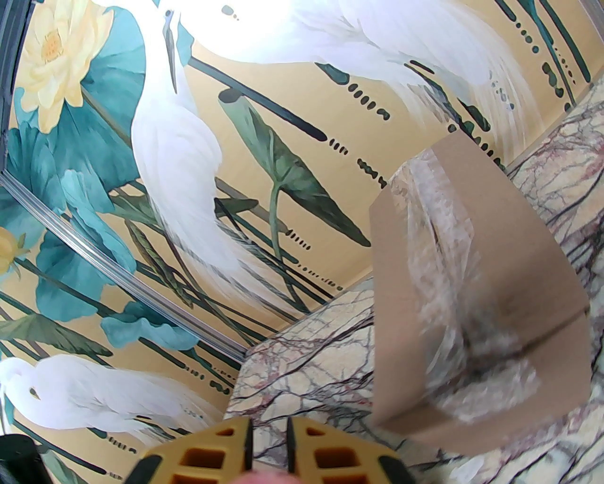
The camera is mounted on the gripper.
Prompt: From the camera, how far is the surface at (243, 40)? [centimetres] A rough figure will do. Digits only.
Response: 38

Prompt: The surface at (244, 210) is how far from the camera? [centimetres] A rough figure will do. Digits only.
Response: 58

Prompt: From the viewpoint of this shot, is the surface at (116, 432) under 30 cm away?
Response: Nope

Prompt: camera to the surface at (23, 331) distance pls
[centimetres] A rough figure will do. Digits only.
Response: 55

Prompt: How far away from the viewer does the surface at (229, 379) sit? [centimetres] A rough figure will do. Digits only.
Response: 83

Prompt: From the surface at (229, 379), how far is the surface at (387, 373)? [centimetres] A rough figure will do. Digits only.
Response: 76

